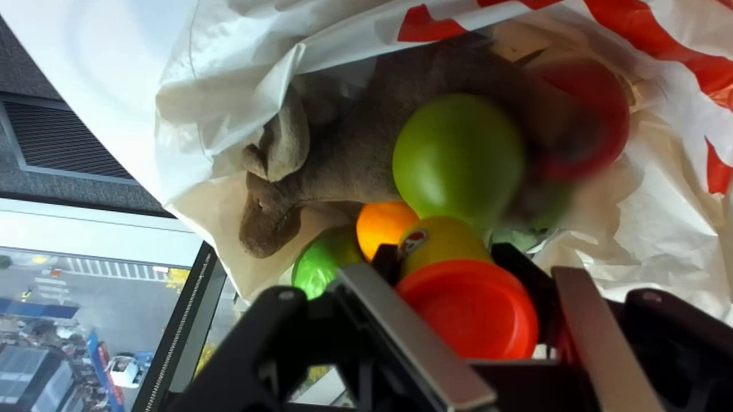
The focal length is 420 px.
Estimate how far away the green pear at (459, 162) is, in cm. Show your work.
Real size ≈ 6.3 cm
Endpoints: (399, 133), (515, 189)
Apparent size = √((515 - 399)² + (189 - 133)²) = 129 px
Depth = focal length × real size / apparent size = 420 × 6.3 / 129 = 20.5 cm
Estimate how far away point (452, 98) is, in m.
0.202
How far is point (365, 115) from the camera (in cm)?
23.4
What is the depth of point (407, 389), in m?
0.086
